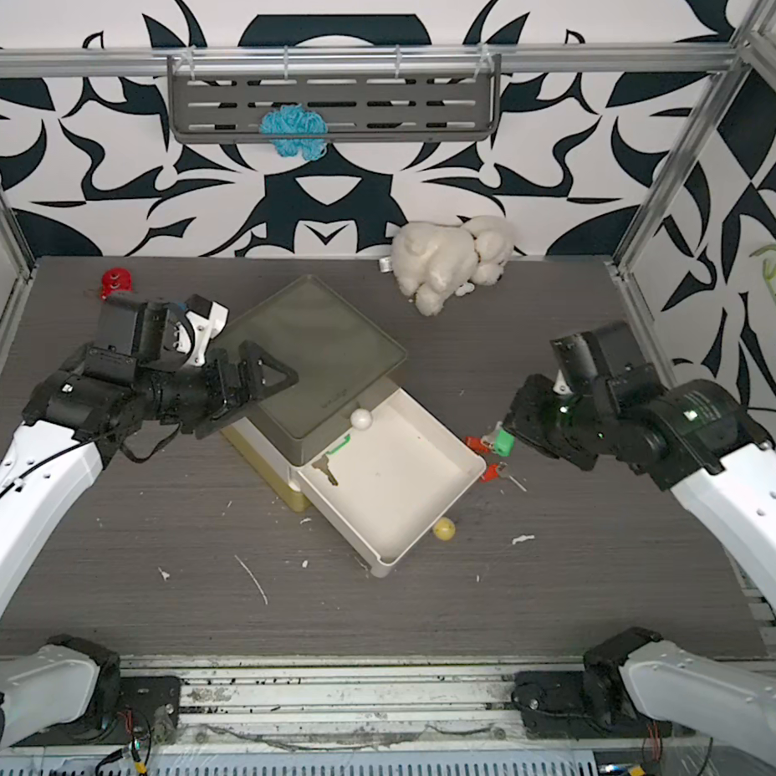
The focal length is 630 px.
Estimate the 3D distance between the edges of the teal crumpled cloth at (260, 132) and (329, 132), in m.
0.10
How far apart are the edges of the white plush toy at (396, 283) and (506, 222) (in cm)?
23.0
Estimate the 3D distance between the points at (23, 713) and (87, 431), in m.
0.24
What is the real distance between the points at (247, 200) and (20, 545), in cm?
81.2
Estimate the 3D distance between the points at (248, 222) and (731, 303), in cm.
81.0
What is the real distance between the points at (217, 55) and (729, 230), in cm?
83.7
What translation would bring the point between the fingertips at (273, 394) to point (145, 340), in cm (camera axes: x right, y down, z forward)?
-11.5, -6.6, -14.1
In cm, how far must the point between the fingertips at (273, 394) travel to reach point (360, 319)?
19.7
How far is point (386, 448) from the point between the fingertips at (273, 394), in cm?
23.9
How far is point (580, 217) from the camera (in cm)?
120.1
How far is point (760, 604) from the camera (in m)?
0.86
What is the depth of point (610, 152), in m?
1.10
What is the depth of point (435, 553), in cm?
87.8
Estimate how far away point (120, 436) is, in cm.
55.2
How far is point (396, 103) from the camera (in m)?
1.02
